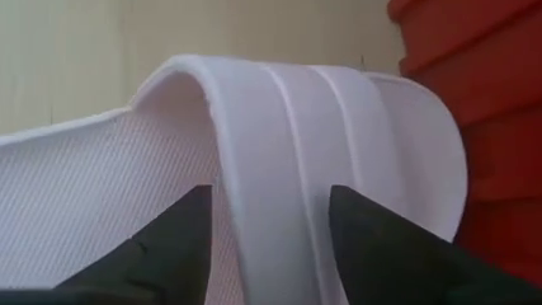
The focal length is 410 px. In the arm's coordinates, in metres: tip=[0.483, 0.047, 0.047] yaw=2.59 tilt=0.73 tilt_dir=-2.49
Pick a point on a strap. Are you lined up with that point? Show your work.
Strap: pixel (277, 168)
Spot straight below the gripper: (277, 210)
Offset right in the picture ~ -0.003 m
Offset up in the picture ~ 0.009 m
Picture right, in the arm's axes = (cos(yaw), sin(yaw)) = (cos(2.59), sin(2.59)) = (-0.852, 0.524)
Picture up, in the arm's axes = (-sin(yaw), cos(yaw)) = (-0.524, -0.852)
Move = offset right * picture right + offset up * picture up = -0.003 * (-0.852, 0.524) + 0.009 * (-0.524, -0.852) = (-0.002, -0.009) m
New position = tip + move = (0.483, 0.047) + (-0.002, -0.009) = (0.481, 0.038) m
Length of the move = sqrt((-0.002)**2 + (-0.009)**2) = 0.009 m
Lined up (within 0.02 m)? 0.009 < 0.02, so yes
